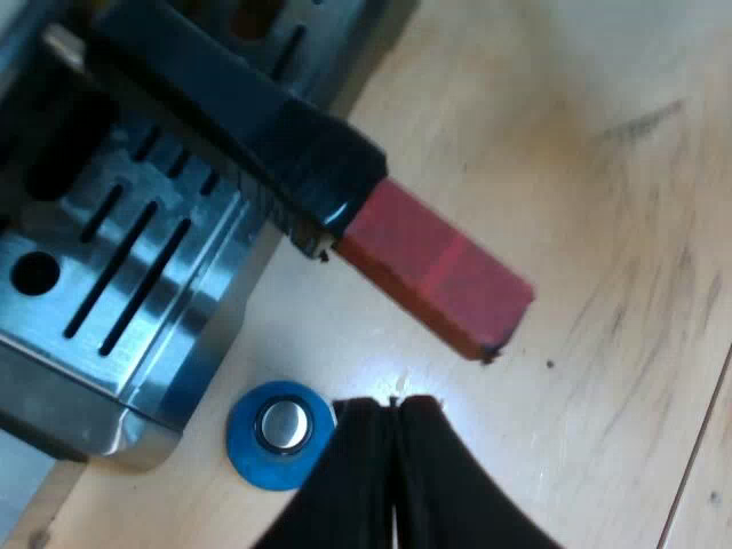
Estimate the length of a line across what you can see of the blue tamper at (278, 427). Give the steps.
Real span ≈ 4.9 cm
Endpoints: (251, 481), (300, 384)
Apparent span = √((300 - 251)² + (481 - 384)²) = 109 px
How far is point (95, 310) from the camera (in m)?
0.28
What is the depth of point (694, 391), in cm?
37.2
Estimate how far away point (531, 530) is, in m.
0.08
